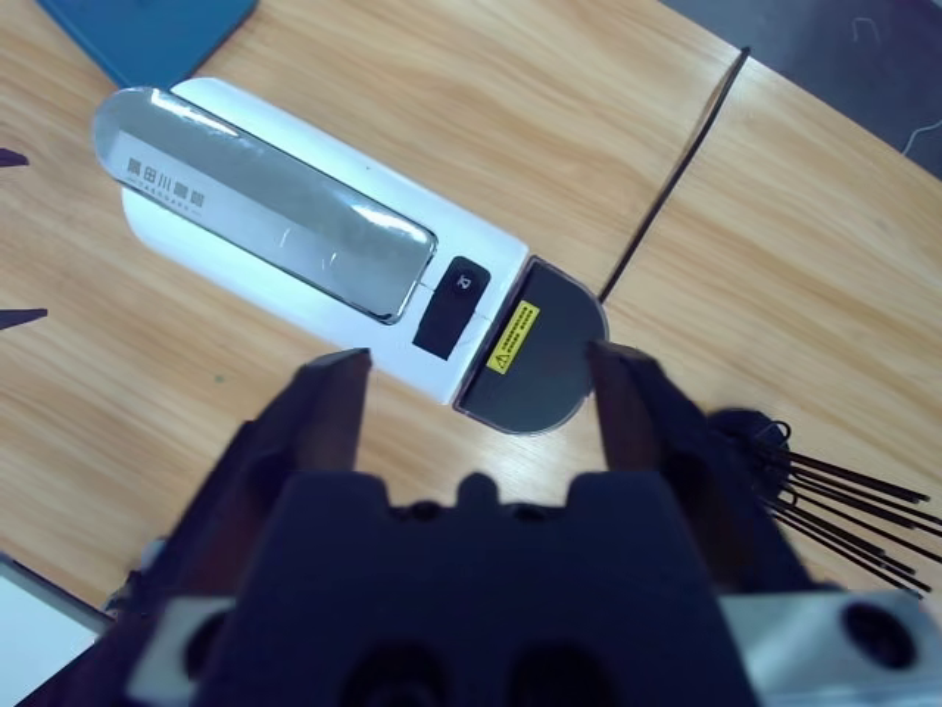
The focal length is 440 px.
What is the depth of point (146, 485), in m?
0.430
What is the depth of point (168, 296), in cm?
42.1
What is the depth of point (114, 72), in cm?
39.9
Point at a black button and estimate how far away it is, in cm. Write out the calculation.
Position in the image: (462, 286)
Edges: (430, 350), (474, 262)
Span in the image = √((474 - 430)² + (350 - 262)²) = 98 px
Real span ≈ 4.7 cm
Distance from the camera = focal length × real span / span in the image = 440 × 4.7 / 98 = 21.1 cm
